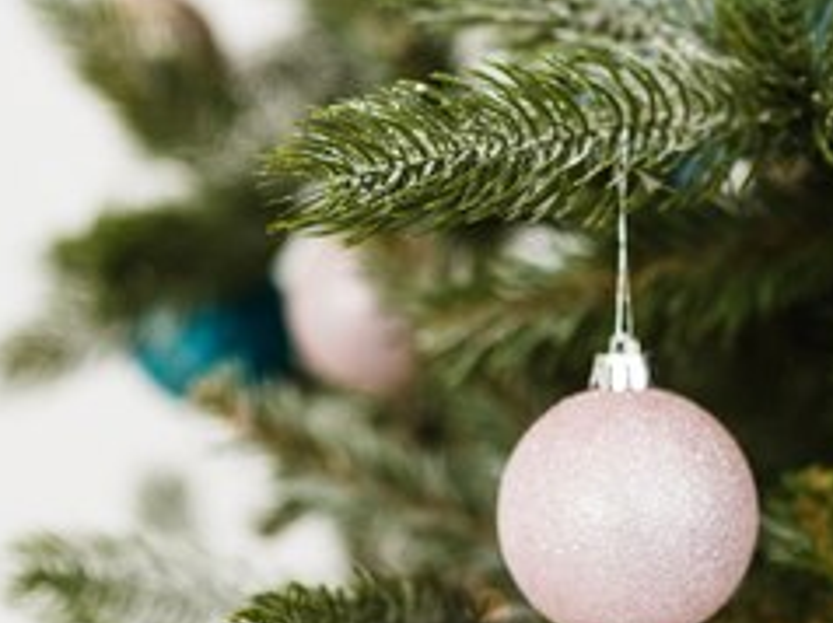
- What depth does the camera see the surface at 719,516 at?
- 19.8 inches.
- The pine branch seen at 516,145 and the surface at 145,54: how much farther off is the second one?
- 10.1 inches.
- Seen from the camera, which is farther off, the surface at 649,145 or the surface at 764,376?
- The surface at 764,376.
